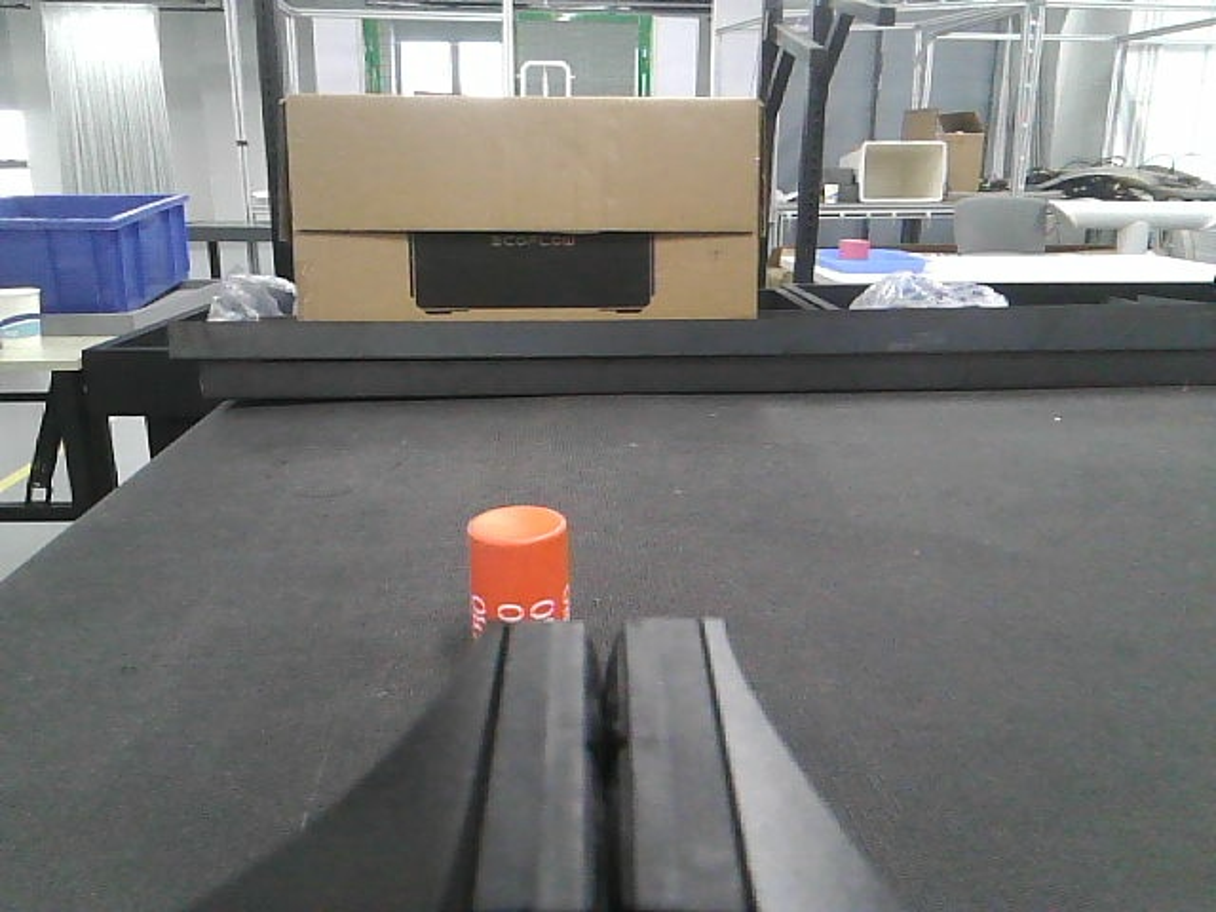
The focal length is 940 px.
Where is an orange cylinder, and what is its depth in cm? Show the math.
Pixel: (519, 569)
Edge pixels: (469, 569), (571, 566)
Size in the image = √((571 - 469)² + (569 - 566)²) = 102 px
Physical size ≈ 4.6 cm
Distance = focal length · physical size / size in the image = 940 · 4.6 / 102 = 42.4 cm
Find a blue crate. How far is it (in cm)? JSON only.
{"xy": [88, 246], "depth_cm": 132.8}
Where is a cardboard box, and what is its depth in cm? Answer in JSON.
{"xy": [523, 211], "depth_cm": 88.5}
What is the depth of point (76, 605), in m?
0.52
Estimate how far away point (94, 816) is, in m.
0.35
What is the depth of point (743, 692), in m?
0.09
